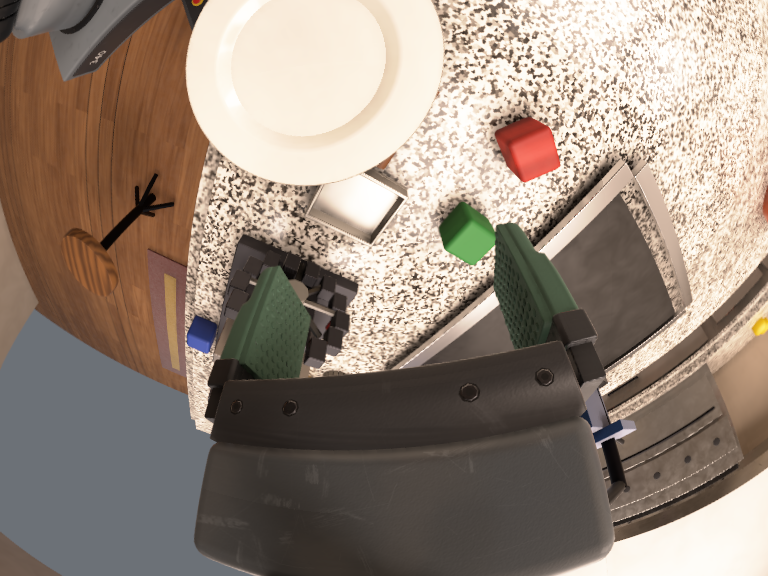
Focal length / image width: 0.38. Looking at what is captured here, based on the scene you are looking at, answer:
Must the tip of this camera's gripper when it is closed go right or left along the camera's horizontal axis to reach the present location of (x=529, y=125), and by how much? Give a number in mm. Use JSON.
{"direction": "right", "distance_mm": 141}

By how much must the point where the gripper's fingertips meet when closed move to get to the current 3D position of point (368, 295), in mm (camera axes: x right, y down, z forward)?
(-27, 17, 308)

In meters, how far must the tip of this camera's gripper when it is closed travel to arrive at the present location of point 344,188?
0.21

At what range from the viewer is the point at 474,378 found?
0.06 m

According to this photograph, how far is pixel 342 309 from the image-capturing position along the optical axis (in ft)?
1.08

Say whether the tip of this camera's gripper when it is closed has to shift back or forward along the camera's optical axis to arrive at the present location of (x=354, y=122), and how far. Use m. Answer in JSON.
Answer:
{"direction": "forward", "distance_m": 0.113}

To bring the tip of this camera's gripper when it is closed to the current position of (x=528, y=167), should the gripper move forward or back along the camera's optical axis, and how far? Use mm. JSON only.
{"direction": "forward", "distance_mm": 113}

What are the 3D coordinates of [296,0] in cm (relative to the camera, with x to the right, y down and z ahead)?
(-8.0, -26.3, 16.3)

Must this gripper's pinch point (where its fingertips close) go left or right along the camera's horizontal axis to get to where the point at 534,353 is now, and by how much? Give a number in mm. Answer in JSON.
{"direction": "right", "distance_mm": 32}

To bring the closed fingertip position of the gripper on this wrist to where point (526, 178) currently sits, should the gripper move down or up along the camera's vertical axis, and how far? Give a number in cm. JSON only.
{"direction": "up", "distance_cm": 10.4}

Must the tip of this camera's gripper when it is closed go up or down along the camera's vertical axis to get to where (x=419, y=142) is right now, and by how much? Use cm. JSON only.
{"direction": "up", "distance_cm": 14.8}

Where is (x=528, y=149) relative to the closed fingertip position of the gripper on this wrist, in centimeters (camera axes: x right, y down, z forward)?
(13.4, -12.7, 10.0)

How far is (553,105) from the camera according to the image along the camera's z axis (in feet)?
0.77

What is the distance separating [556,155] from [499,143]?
6.2cm

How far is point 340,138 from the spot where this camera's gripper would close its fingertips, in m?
0.19

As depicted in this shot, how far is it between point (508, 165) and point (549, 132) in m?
0.07

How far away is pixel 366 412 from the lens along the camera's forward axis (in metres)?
0.06

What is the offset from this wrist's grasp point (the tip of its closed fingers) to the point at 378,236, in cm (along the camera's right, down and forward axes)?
(-1.0, -5.5, 20.2)

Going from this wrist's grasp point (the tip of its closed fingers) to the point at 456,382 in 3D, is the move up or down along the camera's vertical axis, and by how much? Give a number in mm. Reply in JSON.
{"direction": "down", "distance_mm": 27}

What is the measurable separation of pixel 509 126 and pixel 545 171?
0.06 metres
